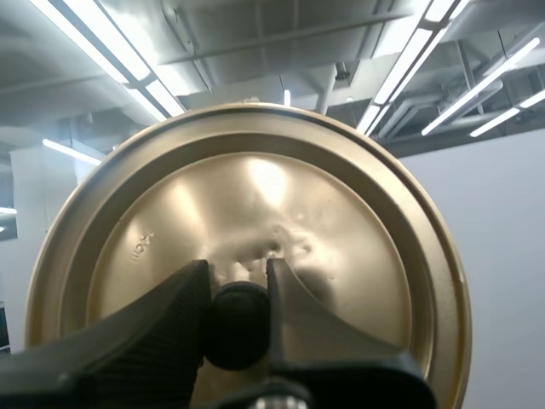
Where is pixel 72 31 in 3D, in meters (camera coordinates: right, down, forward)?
(-0.928, -0.778, 1.478)

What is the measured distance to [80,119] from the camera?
2.939m

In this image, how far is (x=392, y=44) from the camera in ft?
6.911

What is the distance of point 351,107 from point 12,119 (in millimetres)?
3105

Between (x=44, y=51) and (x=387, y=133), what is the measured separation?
3.858 metres

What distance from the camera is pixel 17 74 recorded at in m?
1.886

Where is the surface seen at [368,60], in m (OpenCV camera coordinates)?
(0.767, -1.221, 2.820)

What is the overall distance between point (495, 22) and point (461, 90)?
1804mm

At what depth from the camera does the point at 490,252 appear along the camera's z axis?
51.7 cm

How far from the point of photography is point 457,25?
1.990 meters

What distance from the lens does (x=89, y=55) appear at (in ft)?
5.453

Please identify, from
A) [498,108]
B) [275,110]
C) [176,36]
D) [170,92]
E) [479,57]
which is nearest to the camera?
[275,110]

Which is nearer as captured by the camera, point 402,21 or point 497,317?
point 497,317

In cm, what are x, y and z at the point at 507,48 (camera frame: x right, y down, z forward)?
(208.1, -141.2, 297.5)

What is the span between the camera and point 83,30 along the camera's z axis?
1490 millimetres

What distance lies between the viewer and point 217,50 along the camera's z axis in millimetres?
1899

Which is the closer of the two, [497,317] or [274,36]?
[497,317]

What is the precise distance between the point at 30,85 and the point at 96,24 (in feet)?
2.663

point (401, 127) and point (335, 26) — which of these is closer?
point (335, 26)

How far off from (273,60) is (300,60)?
174 millimetres

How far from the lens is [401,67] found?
220.1cm

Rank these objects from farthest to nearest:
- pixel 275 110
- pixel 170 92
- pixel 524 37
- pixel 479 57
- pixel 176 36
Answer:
pixel 479 57, pixel 524 37, pixel 170 92, pixel 176 36, pixel 275 110

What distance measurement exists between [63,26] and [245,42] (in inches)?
34.73
